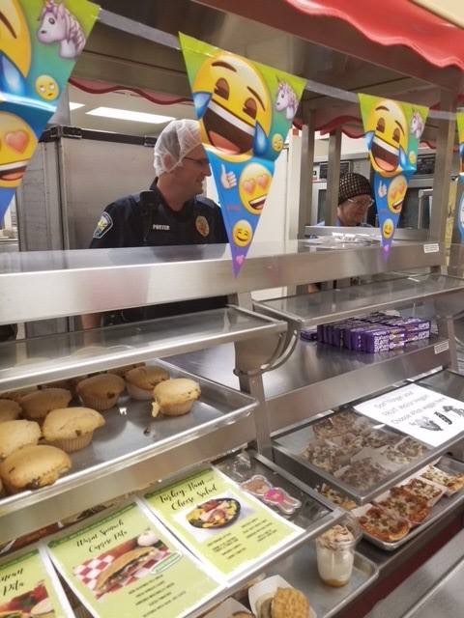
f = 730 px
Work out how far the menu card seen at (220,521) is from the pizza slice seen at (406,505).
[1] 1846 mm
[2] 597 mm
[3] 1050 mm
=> 2
